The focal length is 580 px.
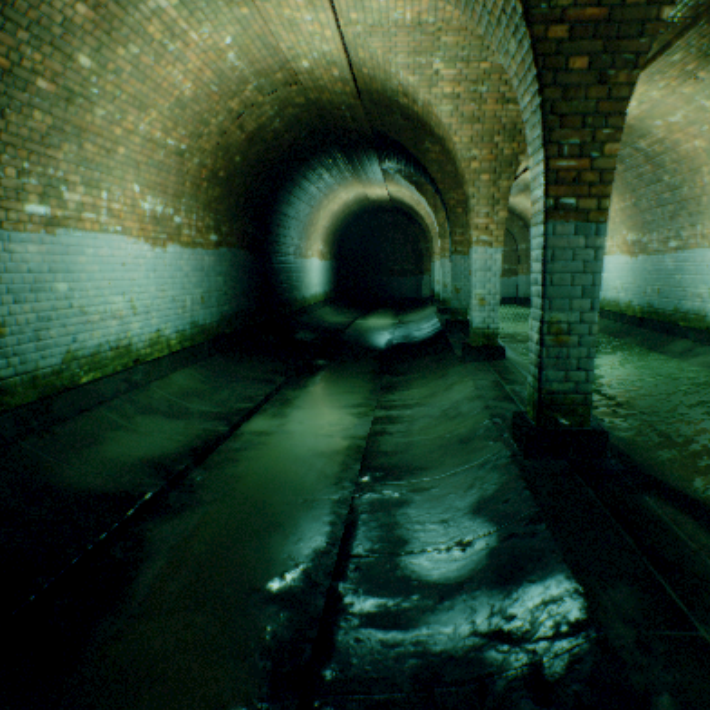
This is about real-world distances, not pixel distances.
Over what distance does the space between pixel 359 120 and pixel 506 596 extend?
10077mm

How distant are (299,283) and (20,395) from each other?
44.9 ft

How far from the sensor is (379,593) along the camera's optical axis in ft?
10.6

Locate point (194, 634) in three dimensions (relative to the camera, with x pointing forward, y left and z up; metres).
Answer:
(3.14, 0.86, -1.52)

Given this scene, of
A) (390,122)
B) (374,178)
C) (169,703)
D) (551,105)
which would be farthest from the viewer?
(374,178)

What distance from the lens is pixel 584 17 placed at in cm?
383

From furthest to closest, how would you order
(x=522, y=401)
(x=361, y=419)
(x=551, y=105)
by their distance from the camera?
(x=361, y=419), (x=522, y=401), (x=551, y=105)

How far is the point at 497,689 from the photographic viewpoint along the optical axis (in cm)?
231

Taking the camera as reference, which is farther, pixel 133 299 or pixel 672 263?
pixel 672 263

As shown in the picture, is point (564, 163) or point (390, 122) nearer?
point (564, 163)

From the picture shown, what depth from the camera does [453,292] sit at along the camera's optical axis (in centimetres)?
1425

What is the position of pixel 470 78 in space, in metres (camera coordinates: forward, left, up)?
(7.91, -1.58, 3.73)

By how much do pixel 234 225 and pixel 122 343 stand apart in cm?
503

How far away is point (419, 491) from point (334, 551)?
940mm

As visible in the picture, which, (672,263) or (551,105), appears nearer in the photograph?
(551,105)

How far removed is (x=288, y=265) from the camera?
56.2 ft

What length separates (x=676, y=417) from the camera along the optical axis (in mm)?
7503

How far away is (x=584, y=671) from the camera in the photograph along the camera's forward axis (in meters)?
2.17

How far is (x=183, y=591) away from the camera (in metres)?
3.57

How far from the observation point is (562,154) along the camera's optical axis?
416 cm

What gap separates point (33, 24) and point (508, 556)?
18.1 ft

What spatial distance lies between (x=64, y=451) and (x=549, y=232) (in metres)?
4.58

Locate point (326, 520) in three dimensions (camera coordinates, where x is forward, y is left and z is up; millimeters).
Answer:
(4537, 212, -1314)
